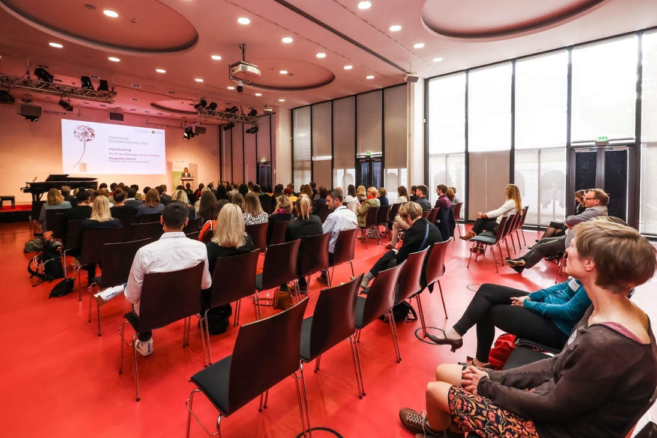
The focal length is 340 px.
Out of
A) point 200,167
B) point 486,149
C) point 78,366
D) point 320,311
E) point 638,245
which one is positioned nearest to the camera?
point 638,245

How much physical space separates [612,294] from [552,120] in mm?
9253

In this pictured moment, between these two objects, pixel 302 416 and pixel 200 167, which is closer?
pixel 302 416

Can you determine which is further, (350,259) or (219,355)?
(350,259)

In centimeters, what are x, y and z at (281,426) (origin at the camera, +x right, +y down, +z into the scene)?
(-31, 134, 222)

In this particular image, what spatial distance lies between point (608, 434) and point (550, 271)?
198 inches

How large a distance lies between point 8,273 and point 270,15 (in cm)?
624

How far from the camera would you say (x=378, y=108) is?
1197 cm

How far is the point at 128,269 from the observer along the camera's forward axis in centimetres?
365

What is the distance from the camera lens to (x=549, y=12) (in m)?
6.93

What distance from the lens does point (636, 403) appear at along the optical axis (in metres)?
1.24

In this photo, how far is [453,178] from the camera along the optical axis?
10812 mm

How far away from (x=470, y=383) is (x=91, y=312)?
164 inches

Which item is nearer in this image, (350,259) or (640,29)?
(350,259)

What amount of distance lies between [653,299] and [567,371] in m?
4.26

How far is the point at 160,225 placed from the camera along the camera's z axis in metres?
5.25

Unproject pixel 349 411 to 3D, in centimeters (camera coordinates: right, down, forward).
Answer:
(14, 133, 237)

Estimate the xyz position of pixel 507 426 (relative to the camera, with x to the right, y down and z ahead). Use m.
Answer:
(0.76, 0.88, 1.45)

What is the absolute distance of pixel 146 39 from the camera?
7.84m

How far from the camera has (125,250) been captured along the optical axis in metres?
3.55

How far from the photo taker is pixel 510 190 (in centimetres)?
636

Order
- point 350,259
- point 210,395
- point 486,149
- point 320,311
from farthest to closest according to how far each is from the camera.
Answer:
point 486,149 > point 350,259 > point 320,311 > point 210,395

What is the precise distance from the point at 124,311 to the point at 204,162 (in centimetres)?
1626
